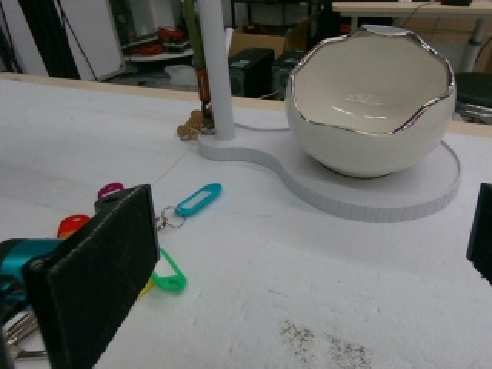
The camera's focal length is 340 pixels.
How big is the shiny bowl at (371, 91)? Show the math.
True size ~ 12.9 cm
Edge pixels: (291, 130), (452, 74)
Size in the image = sqrt((452 - 291)**2 + (130 - 74)**2) = 170 px
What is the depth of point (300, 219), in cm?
26.3
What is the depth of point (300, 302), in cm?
20.1
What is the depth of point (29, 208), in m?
0.278
